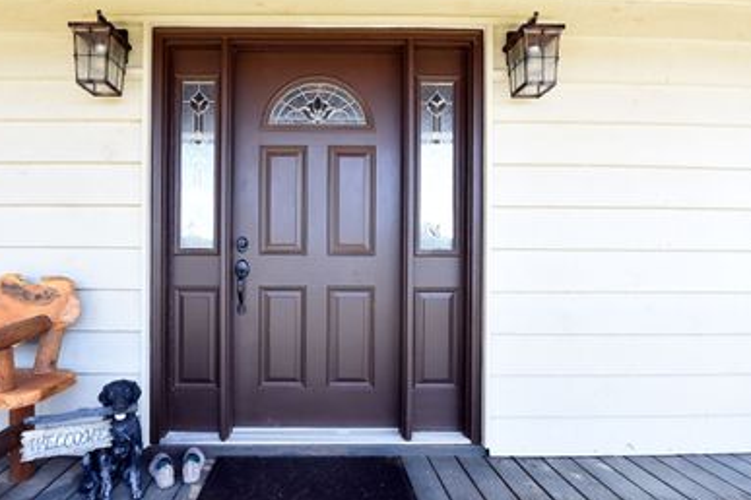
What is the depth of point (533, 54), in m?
2.186
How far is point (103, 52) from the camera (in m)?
2.178
